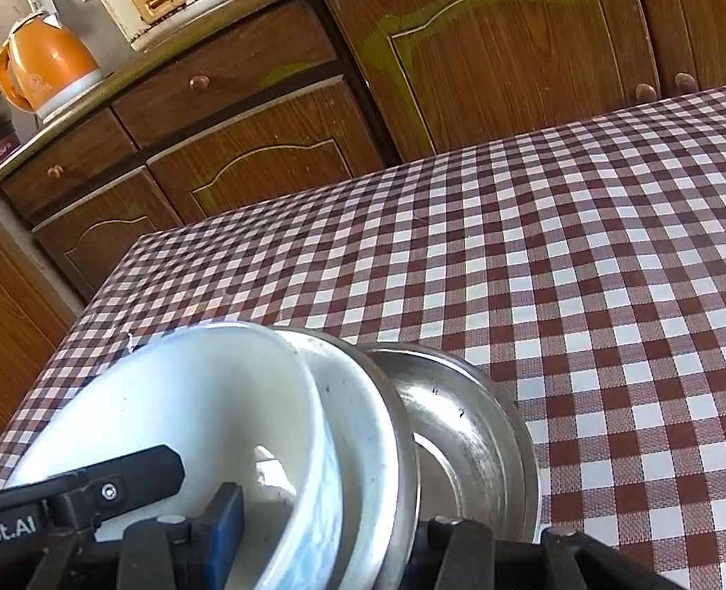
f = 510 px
Between pixel (156, 434) and pixel (593, 382), the greater distance from the camera belongs to pixel (593, 382).
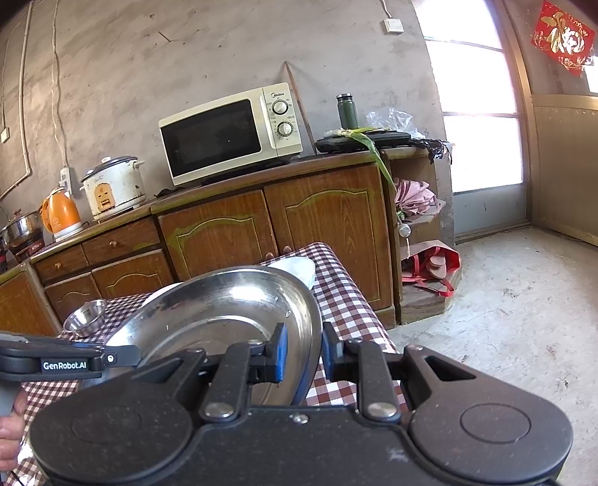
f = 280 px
Between pixel (107, 230) and pixel (249, 39), the greater distance from the camera belongs to pixel (249, 39).
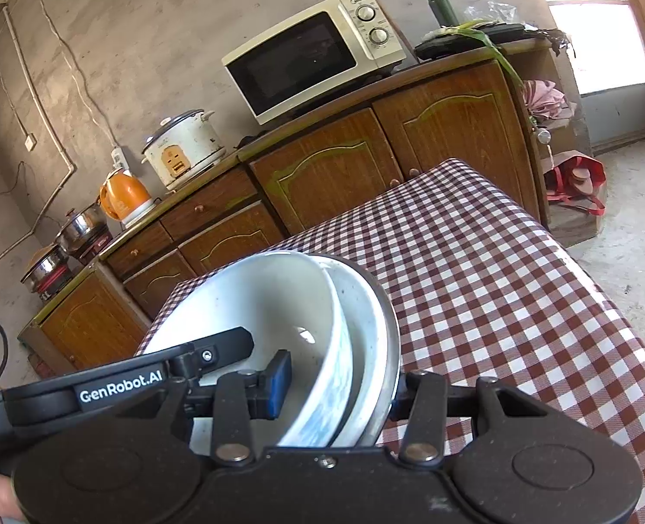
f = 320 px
Between pixel (336, 174) and pixel (524, 292), the greater distance from the camera belongs to pixel (336, 174).
